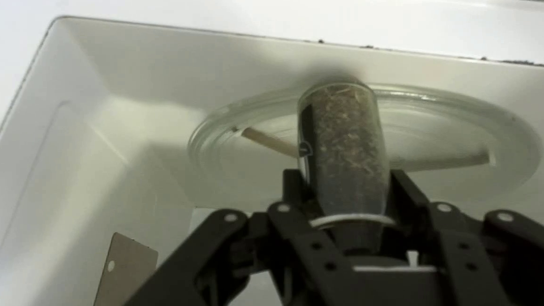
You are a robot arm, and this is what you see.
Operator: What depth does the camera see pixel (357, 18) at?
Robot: 16.7 cm
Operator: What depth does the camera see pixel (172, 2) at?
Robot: 16.6 cm
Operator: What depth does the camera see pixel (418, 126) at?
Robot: 22.6 cm
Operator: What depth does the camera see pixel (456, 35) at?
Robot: 16.5 cm
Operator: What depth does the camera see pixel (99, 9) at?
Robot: 16.3 cm
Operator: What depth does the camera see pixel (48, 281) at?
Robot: 17.7 cm
